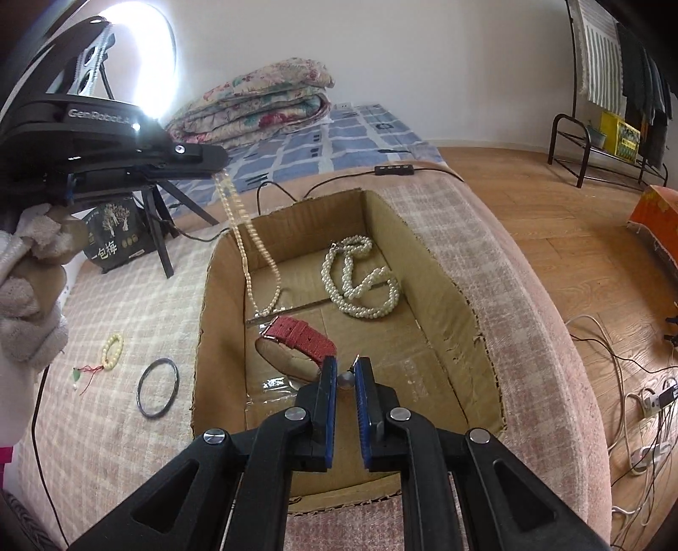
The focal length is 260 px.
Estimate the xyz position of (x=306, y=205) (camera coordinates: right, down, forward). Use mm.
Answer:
(-37, -95, 266)

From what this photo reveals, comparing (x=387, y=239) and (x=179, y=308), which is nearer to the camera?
(x=387, y=239)

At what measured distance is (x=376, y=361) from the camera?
0.639 feet

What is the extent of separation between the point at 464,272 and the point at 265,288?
0.206m

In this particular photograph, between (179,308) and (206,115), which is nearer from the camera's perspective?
(179,308)

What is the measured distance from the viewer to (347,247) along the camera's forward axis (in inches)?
10.77

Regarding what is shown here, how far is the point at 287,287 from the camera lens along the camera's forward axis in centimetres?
26.6

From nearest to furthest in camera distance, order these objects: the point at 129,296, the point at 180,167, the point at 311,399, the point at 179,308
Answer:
1. the point at 311,399
2. the point at 180,167
3. the point at 179,308
4. the point at 129,296

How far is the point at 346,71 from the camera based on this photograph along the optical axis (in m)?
1.025

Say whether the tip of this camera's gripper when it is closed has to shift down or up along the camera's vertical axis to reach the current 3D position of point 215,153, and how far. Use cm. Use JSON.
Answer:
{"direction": "up", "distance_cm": 12.6}

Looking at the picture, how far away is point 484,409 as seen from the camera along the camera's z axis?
12.3 cm

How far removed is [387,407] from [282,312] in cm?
17.8

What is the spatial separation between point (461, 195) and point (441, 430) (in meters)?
0.346

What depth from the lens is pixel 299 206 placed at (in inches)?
10.47

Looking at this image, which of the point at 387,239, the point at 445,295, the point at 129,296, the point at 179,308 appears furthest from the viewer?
the point at 129,296

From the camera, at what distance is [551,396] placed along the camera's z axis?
0.137m

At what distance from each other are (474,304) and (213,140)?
112.3cm

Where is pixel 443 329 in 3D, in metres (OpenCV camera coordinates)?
(0.074, 0.025, 0.176)

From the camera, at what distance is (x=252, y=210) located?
0.415 meters

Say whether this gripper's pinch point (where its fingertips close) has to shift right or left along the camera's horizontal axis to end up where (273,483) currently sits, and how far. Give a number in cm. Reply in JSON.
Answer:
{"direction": "left", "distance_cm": 1.7}

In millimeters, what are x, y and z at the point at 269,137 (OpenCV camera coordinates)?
(-292, -641, 895)

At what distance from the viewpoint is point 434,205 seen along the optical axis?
12.89 inches

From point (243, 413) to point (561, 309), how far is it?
0.766 m

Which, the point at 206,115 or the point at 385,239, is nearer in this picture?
the point at 385,239

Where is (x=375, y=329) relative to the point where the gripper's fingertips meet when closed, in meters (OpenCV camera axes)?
(0.028, -0.008, 0.087)

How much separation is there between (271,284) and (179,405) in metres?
0.161

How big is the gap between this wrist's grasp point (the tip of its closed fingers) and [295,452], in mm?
66
